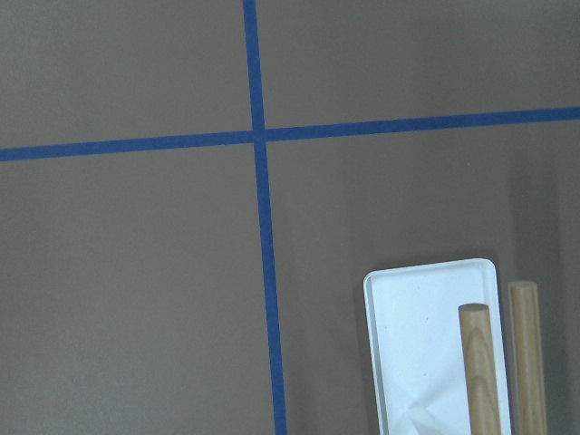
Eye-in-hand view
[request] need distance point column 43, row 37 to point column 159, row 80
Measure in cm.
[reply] 10.0
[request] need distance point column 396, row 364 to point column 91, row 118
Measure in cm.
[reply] 31.9
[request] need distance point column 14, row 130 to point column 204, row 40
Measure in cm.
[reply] 17.0
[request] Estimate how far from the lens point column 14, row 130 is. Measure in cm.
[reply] 33.9
